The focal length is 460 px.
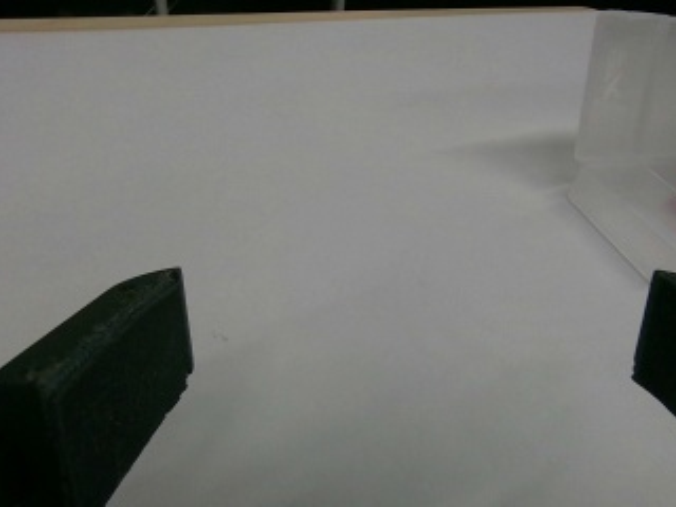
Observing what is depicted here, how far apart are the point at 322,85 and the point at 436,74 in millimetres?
96

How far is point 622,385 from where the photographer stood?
0.161 m

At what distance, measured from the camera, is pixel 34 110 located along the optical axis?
0.260m

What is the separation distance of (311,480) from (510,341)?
0.294 feet

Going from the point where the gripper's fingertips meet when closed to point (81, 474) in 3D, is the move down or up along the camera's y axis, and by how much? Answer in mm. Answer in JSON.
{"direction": "down", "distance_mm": 20}

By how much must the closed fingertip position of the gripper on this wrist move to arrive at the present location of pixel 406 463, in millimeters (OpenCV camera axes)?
(3, 56, 24)

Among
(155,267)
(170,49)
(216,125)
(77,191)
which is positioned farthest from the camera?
(170,49)

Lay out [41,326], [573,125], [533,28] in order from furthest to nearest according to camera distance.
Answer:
[533,28] > [573,125] > [41,326]

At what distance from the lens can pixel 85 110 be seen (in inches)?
10.42

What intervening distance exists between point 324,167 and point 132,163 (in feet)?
0.311

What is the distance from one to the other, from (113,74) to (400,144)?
18.7 cm

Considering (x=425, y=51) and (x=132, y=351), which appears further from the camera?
(x=425, y=51)

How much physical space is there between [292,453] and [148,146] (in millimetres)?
179

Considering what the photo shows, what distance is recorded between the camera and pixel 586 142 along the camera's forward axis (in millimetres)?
230

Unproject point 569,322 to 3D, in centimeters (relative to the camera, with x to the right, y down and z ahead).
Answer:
(9.5, 2.8, 18.1)

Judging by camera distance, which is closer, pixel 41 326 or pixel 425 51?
pixel 41 326

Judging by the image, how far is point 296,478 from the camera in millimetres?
131

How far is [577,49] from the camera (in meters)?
0.435

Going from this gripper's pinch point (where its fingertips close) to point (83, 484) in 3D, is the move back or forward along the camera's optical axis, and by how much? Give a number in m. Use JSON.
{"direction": "back", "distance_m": 0.052}

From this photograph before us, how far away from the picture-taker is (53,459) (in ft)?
0.186

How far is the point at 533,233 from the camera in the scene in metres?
0.220

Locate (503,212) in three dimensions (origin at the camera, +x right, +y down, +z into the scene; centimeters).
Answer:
(8.6, -2.1, 23.0)

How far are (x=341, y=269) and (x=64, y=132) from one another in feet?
0.553

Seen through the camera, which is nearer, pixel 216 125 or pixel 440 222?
pixel 440 222

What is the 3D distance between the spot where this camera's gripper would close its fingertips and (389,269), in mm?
82

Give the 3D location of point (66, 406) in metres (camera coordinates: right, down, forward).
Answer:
(-0.033, 0.018, 0.057)

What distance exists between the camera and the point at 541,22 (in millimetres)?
489
